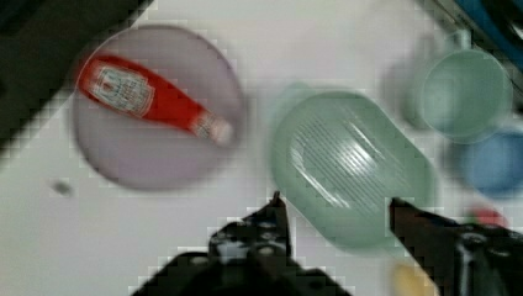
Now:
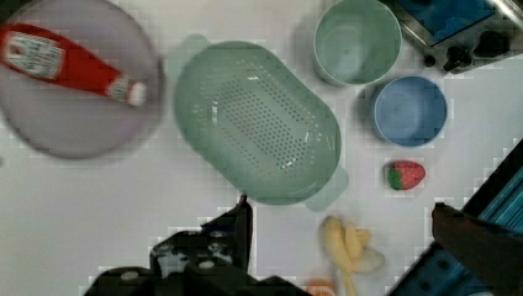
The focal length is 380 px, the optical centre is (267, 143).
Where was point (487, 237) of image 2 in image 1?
on the gripper
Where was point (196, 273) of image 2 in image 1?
on the gripper
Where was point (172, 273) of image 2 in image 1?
on the gripper
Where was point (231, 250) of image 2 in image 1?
on the gripper
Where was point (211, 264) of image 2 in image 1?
on the gripper
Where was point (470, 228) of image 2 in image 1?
on the gripper
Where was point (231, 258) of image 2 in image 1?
on the gripper
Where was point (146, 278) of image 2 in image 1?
on the gripper
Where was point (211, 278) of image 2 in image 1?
on the gripper
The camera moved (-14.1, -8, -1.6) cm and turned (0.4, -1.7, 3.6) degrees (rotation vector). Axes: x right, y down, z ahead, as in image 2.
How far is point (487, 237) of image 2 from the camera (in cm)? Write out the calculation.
Same point in image 1: it moves with the camera, so can't triangulate
Estimated depth ≈ 13.0 cm
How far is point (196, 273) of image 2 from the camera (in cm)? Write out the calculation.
Same point in image 1: it moves with the camera, so can't triangulate
Estimated depth ≈ 9.8 cm
